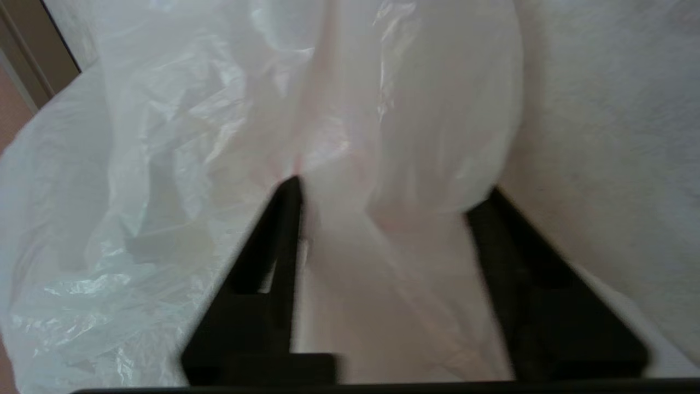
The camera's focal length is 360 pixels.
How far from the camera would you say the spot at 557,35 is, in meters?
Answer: 0.132 m
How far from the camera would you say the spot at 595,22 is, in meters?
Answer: 0.125 m
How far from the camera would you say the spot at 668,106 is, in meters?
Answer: 0.124 m
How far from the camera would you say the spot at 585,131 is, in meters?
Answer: 0.141 m
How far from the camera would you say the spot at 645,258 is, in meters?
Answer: 0.149 m
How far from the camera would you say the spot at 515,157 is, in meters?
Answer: 0.156 m
